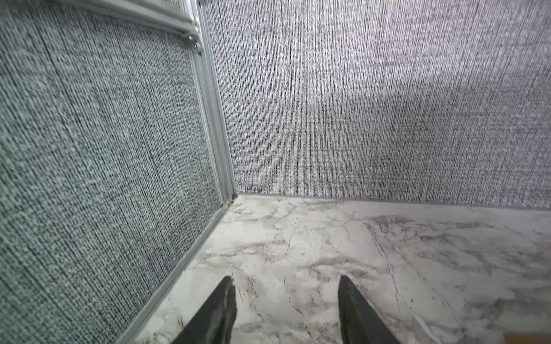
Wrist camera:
How far off is the spot at pixel <408, 75> from whoever took this picture?
1. 0.186 metres
2. 0.405 metres
Answer: 2
What's the range from the camera to the spot at pixel <378, 185>?
1. 0.822 metres
2. 2.224 metres
3. 0.499 metres
4. 1.352 metres
Answer: 3
Do you think the spot at pixel <198, 328> or the spot at pixel <73, 126> is closer to the camera?
1. the spot at pixel <73, 126>
2. the spot at pixel <198, 328>
Answer: 2
The spot at pixel <234, 312> — depth?
1. 0.314 metres
2. 0.212 metres
3. 0.097 metres
4. 0.143 metres
Answer: 3
Estimate the distance between the camera and the spot at pixel <81, 283>.
1. 0.173 metres
2. 0.250 metres
Answer: 2
